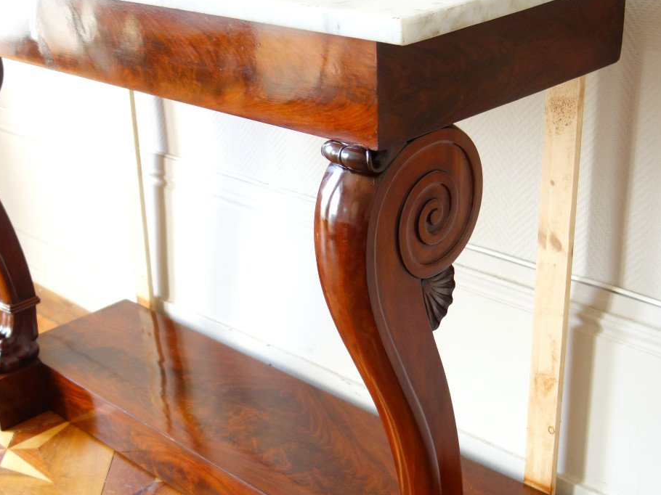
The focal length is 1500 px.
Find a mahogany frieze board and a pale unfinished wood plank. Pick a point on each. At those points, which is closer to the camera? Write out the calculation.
Mahogany frieze board: pixel (264, 51), depth: about 188.7 cm
Pale unfinished wood plank: pixel (552, 278), depth: about 221.9 cm
Compare the depths: 188.7 < 221.9
Answer: mahogany frieze board
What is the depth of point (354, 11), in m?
1.735
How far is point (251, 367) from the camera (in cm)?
283.0
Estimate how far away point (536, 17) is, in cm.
191.1
